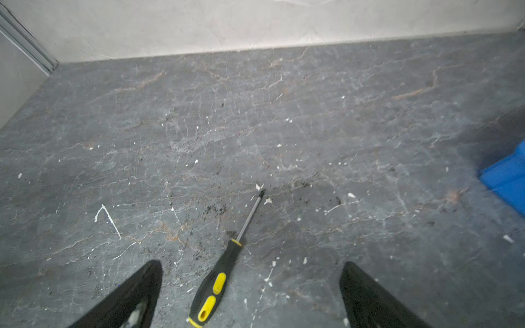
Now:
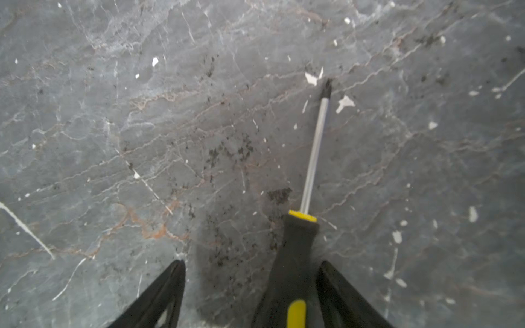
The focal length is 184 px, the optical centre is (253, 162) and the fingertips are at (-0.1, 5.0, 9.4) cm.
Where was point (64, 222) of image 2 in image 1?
[131, 222]
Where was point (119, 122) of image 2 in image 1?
[172, 183]
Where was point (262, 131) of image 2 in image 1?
[232, 203]
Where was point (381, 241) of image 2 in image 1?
[267, 264]
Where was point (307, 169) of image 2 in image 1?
[245, 225]
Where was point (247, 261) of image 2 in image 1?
[209, 260]
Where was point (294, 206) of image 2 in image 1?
[234, 238]
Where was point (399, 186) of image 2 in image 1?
[280, 241]
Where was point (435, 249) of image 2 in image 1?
[287, 272]
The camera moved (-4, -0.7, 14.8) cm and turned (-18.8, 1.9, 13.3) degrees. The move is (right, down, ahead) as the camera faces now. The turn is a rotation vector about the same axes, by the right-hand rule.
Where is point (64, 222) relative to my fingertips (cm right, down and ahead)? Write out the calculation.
In image 1: (131, 222)
Lens distortion: small
Without the rotation = (131, 222) rotated by (18.8, -1.9, -13.3) degrees = (141, 186)
Disparity in x = 141 - 64 = 77 px
Pixels from centre = 141 - 253 = -112 px
Depth = (focal length * move right - pixels from centre * move ahead) / disparity = (184 * (-4) - (-112) * 14.8) / 77 = (-736 - (-1657.6)) / 77 = 921.6 / 77 = 12.0 cm
Right of the camera: about -12.4 cm
Down from the camera: about 3.7 cm
Offset = (right, down, depth) - fingertips = (-12.4, 3.7, 12.0) - (-0.1, 5.0, 9.4) = (-12.3, -1.3, 2.6) cm
Between the fingers? no
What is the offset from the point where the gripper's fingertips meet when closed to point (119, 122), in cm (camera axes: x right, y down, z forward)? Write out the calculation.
In image 1: (172, 183)
Lens distortion: small
Without the rotation = (172, 183) rotated by (18.8, -1.9, -13.3) degrees = (165, 142)
Disparity in x = 165 - 119 = 46 px
Pixels from centre = 165 - 253 = -88 px
Depth = (focal length * move right - pixels from centre * move ahead) / disparity = (184 * (-4) - (-88) * 14.8) / 46 = (-736 - (-1302.4)) / 46 = 566.4 / 46 = 12.3 cm
Right of the camera = (x - centre x) * depth / focal length = (119 - 253) * 12.3 / 184 = -9.0 cm
Down from the camera = (y - centre y) * depth / focal length = (122 - 162) * 12.3 / 184 = -2.7 cm
Offset = (right, down, depth) - fingertips = (-9.0, -2.7, 12.3) - (-0.1, 5.0, 9.4) = (-8.9, -7.7, 2.9) cm
Between the fingers? no
